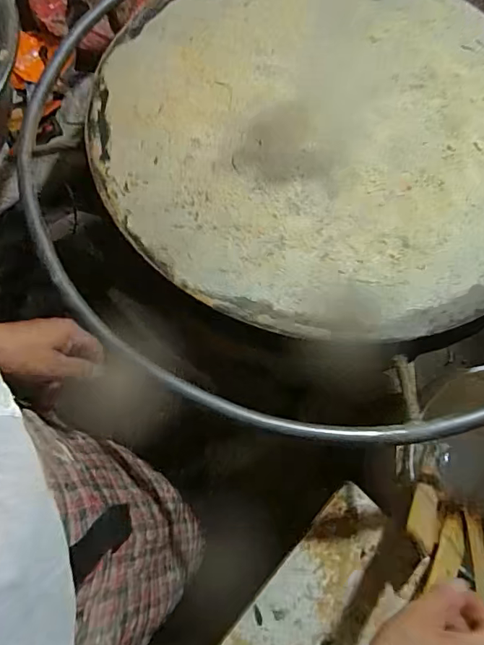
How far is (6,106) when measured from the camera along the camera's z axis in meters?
0.814

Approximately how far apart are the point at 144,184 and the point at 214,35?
272mm

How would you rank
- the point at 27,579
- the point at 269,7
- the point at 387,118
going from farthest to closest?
the point at 269,7, the point at 387,118, the point at 27,579

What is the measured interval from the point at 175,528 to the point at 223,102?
583mm

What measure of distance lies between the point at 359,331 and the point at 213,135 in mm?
305

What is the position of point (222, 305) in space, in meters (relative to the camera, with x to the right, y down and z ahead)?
(-0.019, -0.024, 0.491)

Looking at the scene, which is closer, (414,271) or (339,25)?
(414,271)

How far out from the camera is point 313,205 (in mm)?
529

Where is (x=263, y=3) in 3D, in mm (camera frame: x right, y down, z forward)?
(34, -487, 631)

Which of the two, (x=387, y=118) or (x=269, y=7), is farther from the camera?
(x=269, y=7)

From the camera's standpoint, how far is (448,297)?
0.497m

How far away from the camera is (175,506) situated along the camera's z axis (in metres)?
0.681

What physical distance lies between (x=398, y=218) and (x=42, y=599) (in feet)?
1.574

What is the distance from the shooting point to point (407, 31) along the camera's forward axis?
2.025 ft

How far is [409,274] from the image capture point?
19.83 inches

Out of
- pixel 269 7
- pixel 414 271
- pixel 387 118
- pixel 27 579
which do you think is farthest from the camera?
pixel 269 7

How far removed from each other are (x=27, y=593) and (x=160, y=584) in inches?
16.76

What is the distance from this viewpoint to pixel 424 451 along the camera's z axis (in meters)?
0.682

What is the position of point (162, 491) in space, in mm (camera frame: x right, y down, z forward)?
(-101, 214, 643)

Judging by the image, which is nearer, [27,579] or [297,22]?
[27,579]

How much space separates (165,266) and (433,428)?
0.332 meters

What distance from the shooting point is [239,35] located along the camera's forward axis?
24.08 inches

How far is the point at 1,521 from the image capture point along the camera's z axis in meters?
0.214
